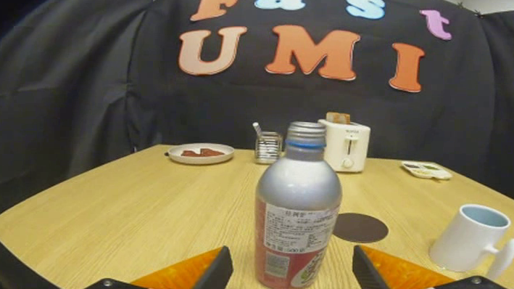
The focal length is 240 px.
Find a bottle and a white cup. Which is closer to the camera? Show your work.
Bottle: at (296, 210), depth ≈ 15.0 cm
White cup: at (471, 238), depth ≈ 18.1 cm
Compare the depths: 15.0 < 18.1
Closer: bottle
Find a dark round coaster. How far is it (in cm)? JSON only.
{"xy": [359, 226], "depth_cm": 31.9}
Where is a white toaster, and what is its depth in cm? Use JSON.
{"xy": [344, 144], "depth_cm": 57.0}
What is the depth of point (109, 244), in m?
0.22
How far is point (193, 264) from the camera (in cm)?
11.6
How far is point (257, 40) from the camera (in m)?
0.72
